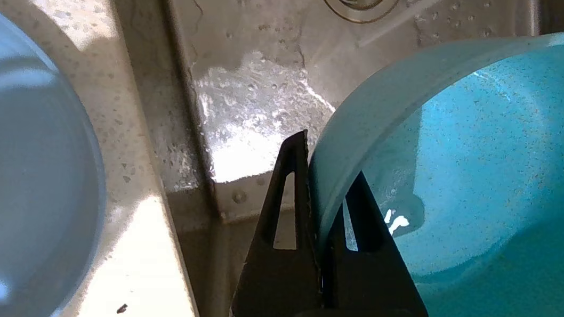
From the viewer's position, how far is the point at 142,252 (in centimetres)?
21.1

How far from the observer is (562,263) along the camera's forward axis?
4.87 inches

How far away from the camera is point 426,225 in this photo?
144mm

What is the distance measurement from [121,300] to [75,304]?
1.04 inches

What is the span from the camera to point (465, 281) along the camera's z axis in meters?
0.139

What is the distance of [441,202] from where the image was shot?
143 mm

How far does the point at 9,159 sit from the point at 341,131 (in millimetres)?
173

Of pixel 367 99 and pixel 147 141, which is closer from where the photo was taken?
pixel 367 99

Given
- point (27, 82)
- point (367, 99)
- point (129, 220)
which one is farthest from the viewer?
point (129, 220)

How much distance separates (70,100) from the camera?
167 millimetres

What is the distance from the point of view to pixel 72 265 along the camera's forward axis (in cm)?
17.7

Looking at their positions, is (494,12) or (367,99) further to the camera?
(494,12)

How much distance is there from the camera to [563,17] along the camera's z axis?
17.03 inches

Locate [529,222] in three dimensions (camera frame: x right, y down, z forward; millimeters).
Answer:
(97, 25, 136)

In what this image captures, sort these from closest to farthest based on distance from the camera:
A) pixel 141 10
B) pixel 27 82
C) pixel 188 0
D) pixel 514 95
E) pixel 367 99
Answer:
pixel 367 99 < pixel 514 95 < pixel 27 82 < pixel 141 10 < pixel 188 0

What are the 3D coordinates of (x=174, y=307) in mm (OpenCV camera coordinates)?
(-70, 97, 223)

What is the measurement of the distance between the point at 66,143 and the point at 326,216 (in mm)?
154

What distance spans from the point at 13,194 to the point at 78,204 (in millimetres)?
33

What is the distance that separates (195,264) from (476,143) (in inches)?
8.02

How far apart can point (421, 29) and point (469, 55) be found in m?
0.426

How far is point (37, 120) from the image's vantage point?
17.2cm

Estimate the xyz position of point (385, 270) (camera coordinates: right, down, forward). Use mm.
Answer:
(23, 25, 77)

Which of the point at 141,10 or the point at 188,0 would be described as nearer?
the point at 141,10
